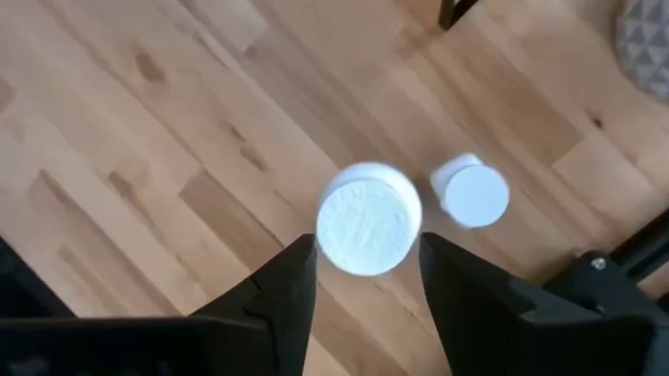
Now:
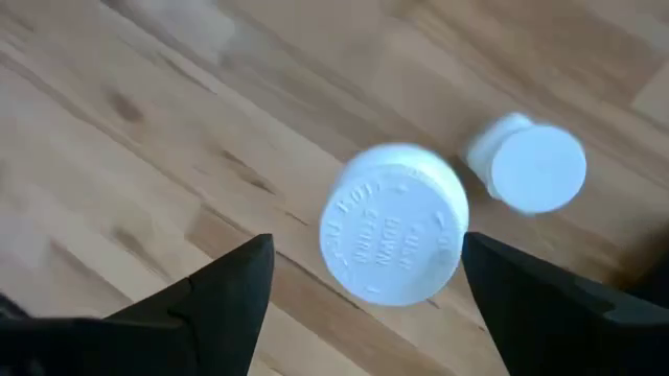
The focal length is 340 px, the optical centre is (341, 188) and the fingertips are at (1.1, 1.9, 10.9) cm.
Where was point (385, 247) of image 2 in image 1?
[361, 233]
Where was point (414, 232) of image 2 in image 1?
[382, 225]
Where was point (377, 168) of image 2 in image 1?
[365, 179]
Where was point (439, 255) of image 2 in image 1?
[396, 243]
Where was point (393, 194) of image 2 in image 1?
[372, 198]
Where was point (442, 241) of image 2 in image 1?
[400, 234]
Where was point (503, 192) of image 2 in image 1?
[450, 208]
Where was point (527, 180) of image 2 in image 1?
[467, 202]
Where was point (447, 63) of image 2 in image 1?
[431, 100]
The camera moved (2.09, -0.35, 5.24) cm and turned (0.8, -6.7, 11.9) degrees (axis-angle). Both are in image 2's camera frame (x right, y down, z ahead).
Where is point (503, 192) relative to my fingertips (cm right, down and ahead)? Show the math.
Match in image 1: (450, 208)
Lens distortion: small
With the camera's turn undone = (450, 208) rotated by (-0.8, 6.7, -11.9) degrees = (498, 186)
Disparity in y = 186 - 192 = -6 px, too small to triangulate
Estimated depth ≈ 15.6 cm
Right of the camera = (x - centre x) × depth / focal length = (503 - 341) × 15.6 / 340 = 7.4 cm
Down from the camera = (y - centre y) × depth / focal length = (192 - 188) × 15.6 / 340 = 0.2 cm
From the fingertips = (right, down, depth) - fingertips = (7.4, 0.2, 15.6) - (1.1, 1.9, 10.9) = (6.3, -1.7, 4.7) cm
Between the fingers? no
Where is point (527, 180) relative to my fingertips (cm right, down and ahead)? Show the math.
Match in image 1: (467, 202)
Lens distortion: small, but the point shifts too little to triangulate reliably
Estimated depth ≈ 15.3 cm
Right of the camera = (x - centre x) × depth / focal length = (527 - 341) × 15.3 / 340 = 8.4 cm
Down from the camera = (y - centre y) × depth / focal length = (180 - 188) × 15.3 / 340 = -0.4 cm
From the fingertips = (right, down, depth) - fingertips = (8.4, -0.4, 15.3) - (1.1, 1.9, 10.9) = (7.3, -2.3, 4.4) cm
Between the fingers? no
